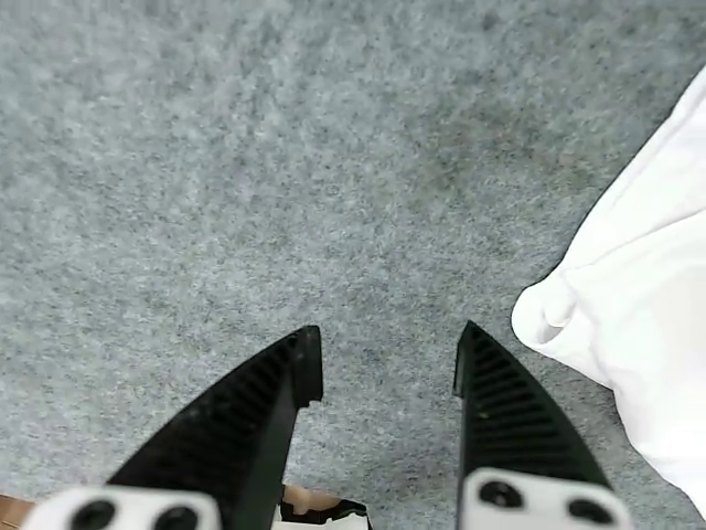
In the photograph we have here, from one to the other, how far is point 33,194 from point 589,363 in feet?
0.649

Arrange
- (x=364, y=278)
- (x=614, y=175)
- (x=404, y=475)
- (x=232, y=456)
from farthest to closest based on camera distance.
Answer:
(x=404, y=475)
(x=364, y=278)
(x=614, y=175)
(x=232, y=456)

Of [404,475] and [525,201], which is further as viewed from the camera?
[404,475]

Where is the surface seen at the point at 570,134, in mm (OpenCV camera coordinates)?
(68, -37, 148)

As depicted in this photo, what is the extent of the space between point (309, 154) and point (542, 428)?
0.100 metres

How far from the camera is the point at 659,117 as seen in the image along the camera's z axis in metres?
0.145

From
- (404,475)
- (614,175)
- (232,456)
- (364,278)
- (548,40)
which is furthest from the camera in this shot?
(404,475)

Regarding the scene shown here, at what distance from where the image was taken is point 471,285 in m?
0.183

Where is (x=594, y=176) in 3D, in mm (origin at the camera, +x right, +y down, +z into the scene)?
(78, -26, 156)

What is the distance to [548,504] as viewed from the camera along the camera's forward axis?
7.2cm

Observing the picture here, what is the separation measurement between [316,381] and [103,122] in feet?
0.325

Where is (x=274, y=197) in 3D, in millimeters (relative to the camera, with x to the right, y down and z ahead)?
(-22, -21, 163)

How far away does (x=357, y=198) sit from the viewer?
0.533 ft

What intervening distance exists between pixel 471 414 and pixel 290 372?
0.042m

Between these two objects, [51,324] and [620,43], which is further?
[51,324]

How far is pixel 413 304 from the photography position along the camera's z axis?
0.189 meters

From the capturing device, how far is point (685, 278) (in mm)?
152

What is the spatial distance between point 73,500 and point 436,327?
0.477 ft

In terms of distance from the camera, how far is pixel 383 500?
26.9cm

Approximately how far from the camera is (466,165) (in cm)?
15.5

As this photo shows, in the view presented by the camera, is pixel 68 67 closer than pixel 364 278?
Yes

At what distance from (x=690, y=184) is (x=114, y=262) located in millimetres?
188

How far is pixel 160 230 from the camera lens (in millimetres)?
172
